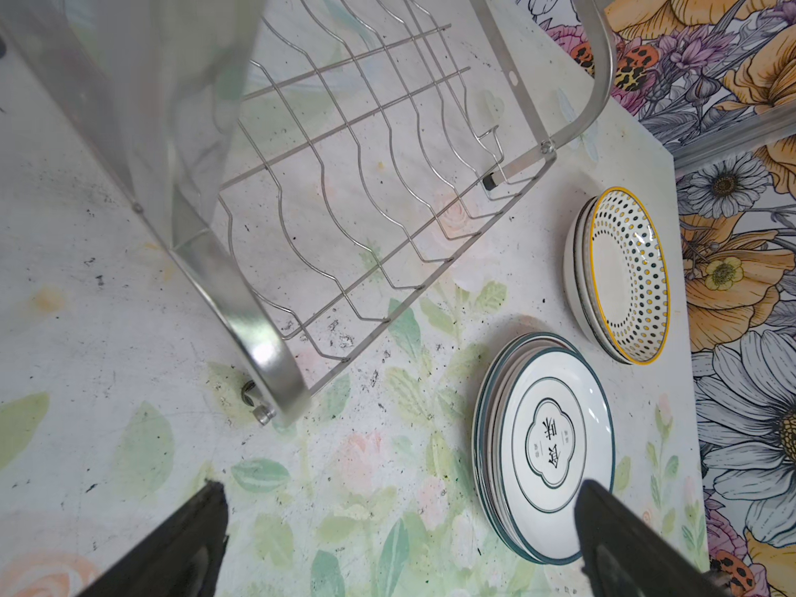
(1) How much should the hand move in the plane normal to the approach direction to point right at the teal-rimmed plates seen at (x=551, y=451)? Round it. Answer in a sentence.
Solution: The sideways and vertical offset from the gripper's axis to the teal-rimmed plates seen at (x=551, y=451) is 15 centimeters to the right and 19 centimeters down.
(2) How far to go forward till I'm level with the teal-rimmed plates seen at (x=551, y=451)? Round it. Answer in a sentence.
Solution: Counting only the direction the gripper points, the teal-rimmed plates seen at (x=551, y=451) is ahead of the jaw tips by 19 centimeters.
